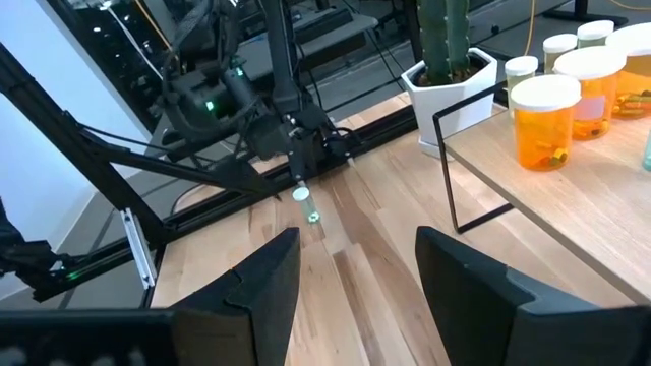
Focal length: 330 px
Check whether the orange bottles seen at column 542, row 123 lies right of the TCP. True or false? True.
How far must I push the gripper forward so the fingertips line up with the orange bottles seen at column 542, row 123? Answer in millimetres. 151
